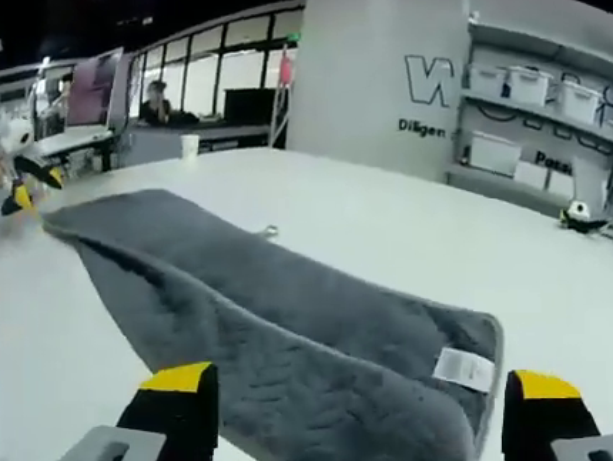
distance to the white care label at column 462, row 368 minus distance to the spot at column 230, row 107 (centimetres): -380.9
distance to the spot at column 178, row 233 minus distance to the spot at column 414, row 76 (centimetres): -191.3
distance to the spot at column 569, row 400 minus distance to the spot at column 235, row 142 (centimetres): -266.9
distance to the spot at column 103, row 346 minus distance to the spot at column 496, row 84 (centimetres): -142.5
